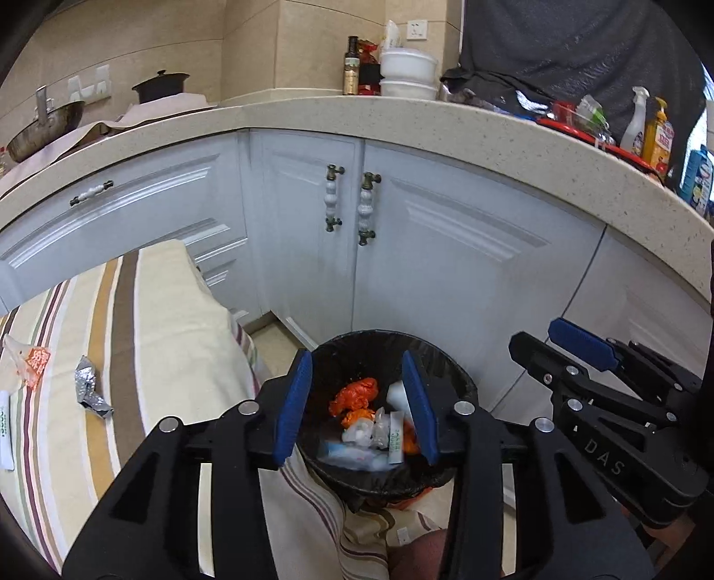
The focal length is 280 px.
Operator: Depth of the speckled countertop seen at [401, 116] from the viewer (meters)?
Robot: Looks like 0.277 meters.
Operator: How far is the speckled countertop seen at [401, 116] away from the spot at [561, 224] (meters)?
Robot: 0.217 meters or so.
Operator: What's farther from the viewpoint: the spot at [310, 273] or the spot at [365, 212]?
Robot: The spot at [310, 273] is deeper.
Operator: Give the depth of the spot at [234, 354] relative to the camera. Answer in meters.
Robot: Close to 0.208 meters.
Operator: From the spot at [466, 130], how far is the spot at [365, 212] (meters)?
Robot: Estimated: 0.195 meters.
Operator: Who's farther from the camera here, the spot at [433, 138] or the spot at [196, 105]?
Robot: It's the spot at [196, 105].
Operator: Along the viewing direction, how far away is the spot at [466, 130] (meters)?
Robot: Close to 0.233 meters.
